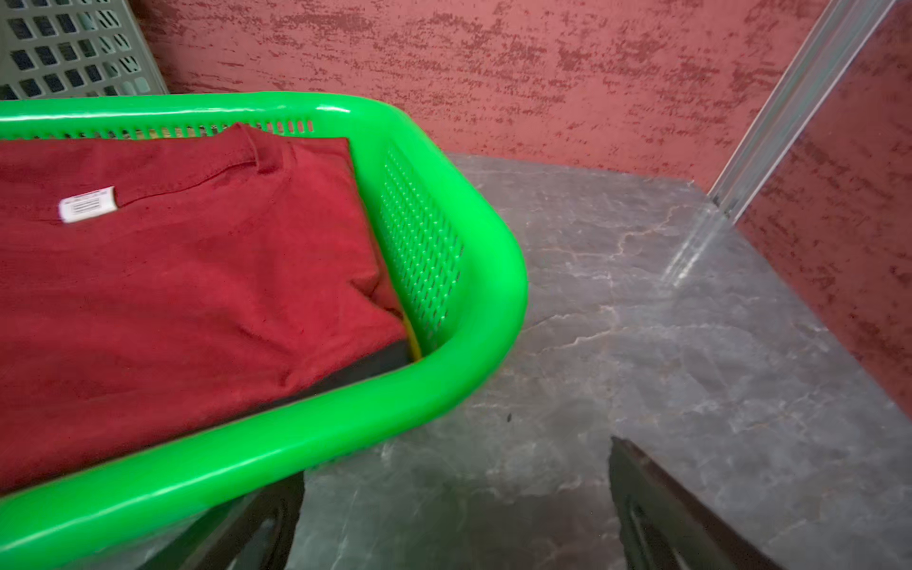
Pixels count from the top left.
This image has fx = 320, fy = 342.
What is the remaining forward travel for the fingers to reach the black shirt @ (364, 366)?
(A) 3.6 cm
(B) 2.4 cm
A
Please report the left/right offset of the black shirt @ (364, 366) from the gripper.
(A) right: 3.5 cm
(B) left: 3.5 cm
B
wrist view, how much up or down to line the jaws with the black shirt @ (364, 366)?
up: 0.3 cm
